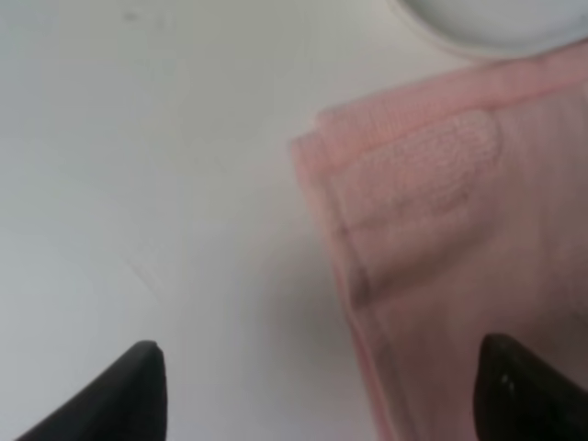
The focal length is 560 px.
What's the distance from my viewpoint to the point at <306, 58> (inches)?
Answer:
That's 5.7 inches.
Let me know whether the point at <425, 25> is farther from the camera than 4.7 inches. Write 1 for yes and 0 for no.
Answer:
1
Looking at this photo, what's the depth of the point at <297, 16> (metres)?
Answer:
It's about 0.146 metres away.
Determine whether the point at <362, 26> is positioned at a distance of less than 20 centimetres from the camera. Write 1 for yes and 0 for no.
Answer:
1
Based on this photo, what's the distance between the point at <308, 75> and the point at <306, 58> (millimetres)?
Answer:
Straight line: 5 millimetres.
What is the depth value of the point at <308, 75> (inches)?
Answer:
Depth: 5.7 inches.
